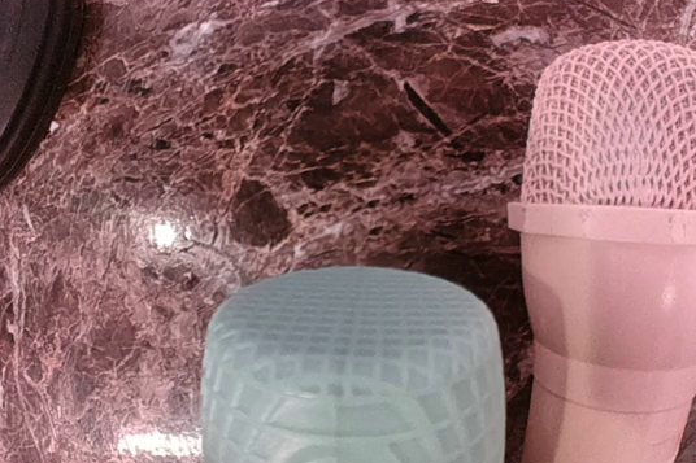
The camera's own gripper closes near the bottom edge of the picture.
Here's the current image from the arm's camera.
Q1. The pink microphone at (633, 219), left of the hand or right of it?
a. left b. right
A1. b

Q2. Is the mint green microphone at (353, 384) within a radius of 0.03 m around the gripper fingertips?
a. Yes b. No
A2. b

